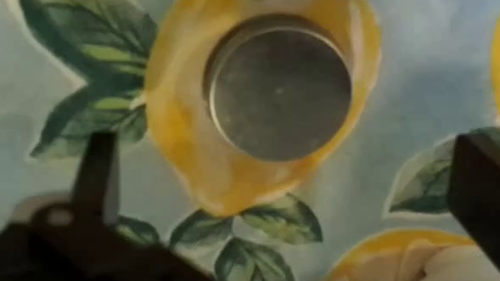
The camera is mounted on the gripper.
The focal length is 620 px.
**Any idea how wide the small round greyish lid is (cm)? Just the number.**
4.1

